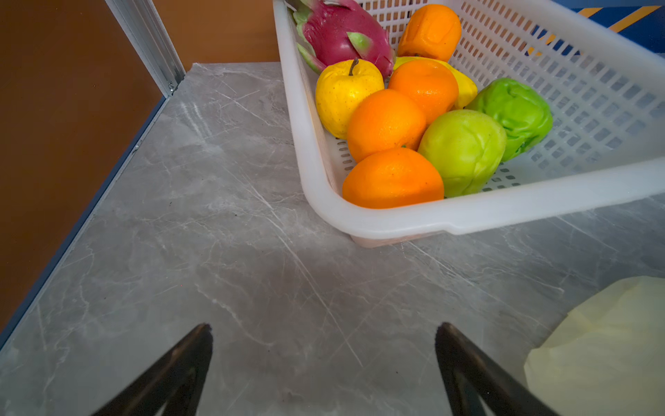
measured depth of the surface at (178, 197) = 25.0 centimeters
camera range to the surface at (423, 113) = 21.2 centimeters
depth to the surface at (215, 323) = 18.2 centimeters
farther-by the surface at (282, 225) vs the surface at (411, 214) = 12.0 centimeters
